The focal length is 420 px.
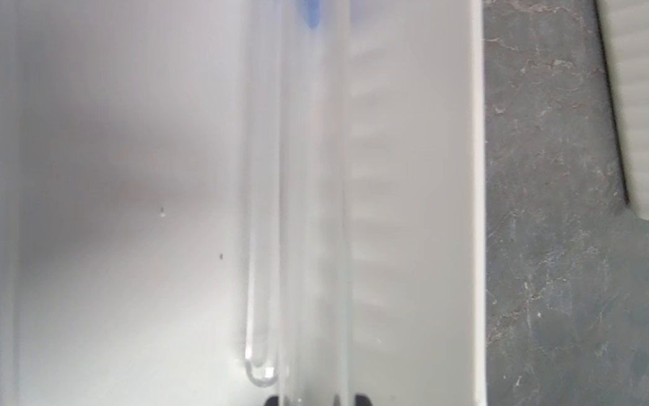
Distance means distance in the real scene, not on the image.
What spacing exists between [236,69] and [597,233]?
362 millimetres

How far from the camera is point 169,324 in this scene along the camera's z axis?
135 millimetres

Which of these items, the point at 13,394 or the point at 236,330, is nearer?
the point at 13,394

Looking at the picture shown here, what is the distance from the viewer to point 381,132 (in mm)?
163

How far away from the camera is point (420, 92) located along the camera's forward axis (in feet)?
0.497

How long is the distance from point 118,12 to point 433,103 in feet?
0.350

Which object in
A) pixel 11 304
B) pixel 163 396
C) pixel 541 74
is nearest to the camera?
pixel 11 304

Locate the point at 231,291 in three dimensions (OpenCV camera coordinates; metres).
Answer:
(-0.033, 0.029, 0.149)

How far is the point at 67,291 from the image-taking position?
0.379ft

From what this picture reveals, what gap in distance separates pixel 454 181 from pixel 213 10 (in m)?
0.100

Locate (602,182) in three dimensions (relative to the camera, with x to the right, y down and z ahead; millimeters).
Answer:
(250, -18, 382)

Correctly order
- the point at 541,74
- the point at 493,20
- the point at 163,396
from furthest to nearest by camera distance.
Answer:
the point at 541,74 > the point at 493,20 > the point at 163,396

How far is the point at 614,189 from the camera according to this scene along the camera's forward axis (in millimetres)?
399

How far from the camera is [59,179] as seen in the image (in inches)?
4.44

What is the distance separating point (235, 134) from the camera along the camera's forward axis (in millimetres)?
147

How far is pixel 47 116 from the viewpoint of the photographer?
110mm

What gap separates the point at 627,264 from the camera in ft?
1.402

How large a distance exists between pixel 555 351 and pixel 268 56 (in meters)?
0.303

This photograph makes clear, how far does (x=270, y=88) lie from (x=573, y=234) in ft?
0.979

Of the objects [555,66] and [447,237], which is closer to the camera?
[447,237]

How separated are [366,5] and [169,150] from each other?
0.309 feet

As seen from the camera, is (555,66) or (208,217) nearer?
(208,217)

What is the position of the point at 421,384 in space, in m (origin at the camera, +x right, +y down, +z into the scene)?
(0.034, 0.060, 0.151)
